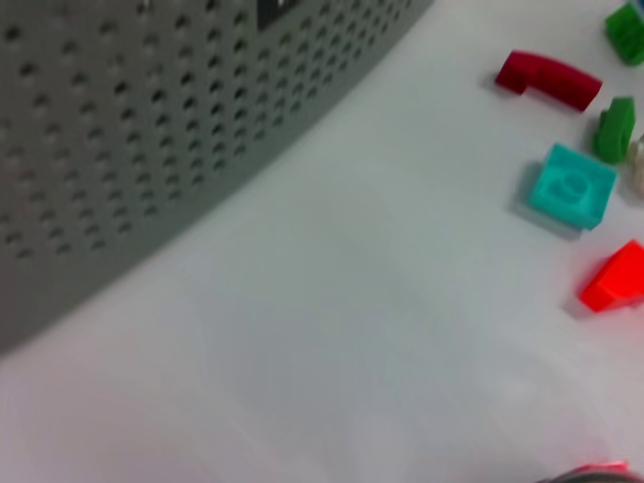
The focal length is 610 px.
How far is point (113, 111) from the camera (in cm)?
16.2
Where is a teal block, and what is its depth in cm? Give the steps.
Position in the image: (572, 188)
Edges: (538, 172), (606, 203)
Span in the image = √((606 − 538)² + (203 − 172)²) = 75 px
Real span ≈ 3.3 cm
Distance = focal length × real span / span in the image = 610 × 3.3 / 75 = 26.8 cm
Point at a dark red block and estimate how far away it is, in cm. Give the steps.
Position in the image: (548, 78)
Edges: (502, 66), (596, 94)
Span in the image = √((596 − 502)² + (94 − 66)²) = 98 px
Real span ≈ 4.9 cm
Distance = focal length × real span / span in the image = 610 × 4.9 / 98 = 30.5 cm
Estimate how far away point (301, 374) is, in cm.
23.5
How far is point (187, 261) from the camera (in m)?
0.250
